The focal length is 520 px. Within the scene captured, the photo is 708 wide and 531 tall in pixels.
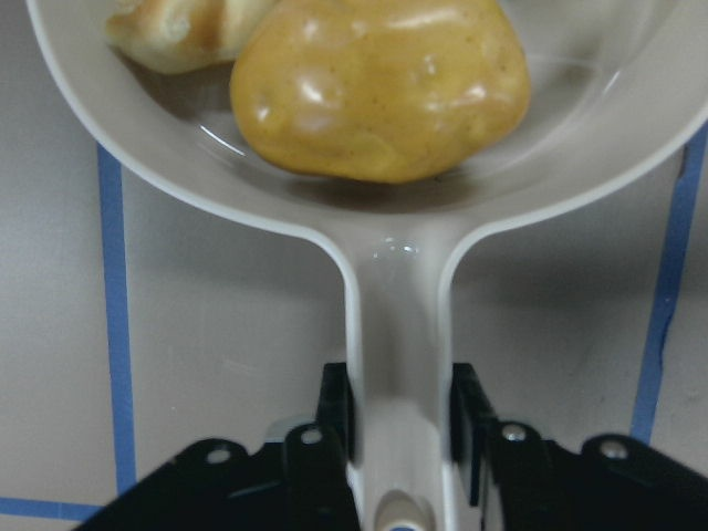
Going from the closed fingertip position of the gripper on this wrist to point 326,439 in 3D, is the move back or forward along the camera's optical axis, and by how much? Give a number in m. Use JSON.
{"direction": "back", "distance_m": 0.051}

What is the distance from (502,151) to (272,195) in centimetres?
9.0

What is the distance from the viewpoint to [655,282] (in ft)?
0.72

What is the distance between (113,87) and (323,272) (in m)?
0.10

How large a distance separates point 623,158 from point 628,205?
0.06 meters

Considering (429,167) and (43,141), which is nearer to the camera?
(429,167)

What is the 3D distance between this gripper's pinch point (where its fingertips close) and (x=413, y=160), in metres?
0.07

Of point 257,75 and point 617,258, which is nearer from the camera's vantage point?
point 257,75

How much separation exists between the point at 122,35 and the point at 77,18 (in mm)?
13

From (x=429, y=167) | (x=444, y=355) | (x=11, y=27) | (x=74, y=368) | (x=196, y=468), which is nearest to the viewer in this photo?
(x=196, y=468)

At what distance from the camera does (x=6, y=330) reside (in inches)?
9.23

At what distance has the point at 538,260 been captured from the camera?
220 millimetres

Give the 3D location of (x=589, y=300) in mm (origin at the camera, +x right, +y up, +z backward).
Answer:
(97, -16, -223)

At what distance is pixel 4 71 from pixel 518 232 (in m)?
0.22

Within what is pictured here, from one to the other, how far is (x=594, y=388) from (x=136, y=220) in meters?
0.21

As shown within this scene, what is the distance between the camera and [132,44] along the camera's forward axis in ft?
0.57

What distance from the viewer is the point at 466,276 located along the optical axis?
0.729ft

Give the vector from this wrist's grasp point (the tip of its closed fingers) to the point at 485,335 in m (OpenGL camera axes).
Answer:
(0.042, 0.007, -0.069)

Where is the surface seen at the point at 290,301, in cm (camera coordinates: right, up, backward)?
(-3.2, -1.6, -22.7)

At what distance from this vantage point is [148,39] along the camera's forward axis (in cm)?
17.1

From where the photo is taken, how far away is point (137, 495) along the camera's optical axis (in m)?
0.09

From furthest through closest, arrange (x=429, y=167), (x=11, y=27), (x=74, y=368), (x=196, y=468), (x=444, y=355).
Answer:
(x=74, y=368)
(x=11, y=27)
(x=429, y=167)
(x=444, y=355)
(x=196, y=468)

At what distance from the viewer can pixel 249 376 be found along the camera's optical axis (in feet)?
0.77

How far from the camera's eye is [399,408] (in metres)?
0.15

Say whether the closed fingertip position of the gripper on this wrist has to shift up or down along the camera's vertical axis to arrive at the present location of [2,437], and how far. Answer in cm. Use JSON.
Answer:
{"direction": "down", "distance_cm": 4.4}

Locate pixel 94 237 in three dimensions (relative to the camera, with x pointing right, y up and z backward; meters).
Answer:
(-0.116, 0.012, -0.224)

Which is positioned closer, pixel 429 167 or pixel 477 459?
pixel 477 459
